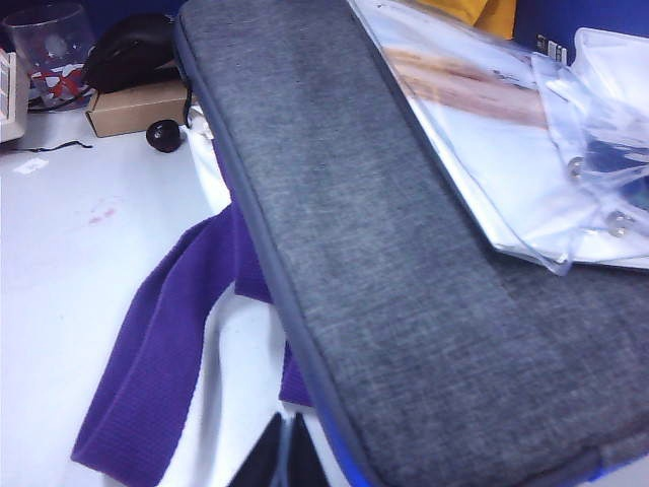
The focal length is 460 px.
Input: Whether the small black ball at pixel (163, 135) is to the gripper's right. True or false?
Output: False
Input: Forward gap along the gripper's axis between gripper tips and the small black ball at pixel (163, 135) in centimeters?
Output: ~33.6 centimeters
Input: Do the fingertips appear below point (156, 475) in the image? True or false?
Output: False
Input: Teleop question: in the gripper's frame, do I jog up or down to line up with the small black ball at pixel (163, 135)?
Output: Down
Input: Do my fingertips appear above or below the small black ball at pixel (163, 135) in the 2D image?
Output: Below
